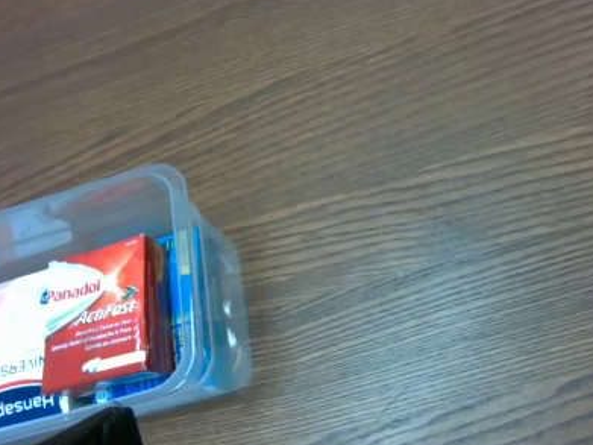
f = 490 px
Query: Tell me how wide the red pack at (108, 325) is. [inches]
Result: 2.8 in, roughly.
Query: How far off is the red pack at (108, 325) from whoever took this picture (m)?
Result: It's 0.290 m away.
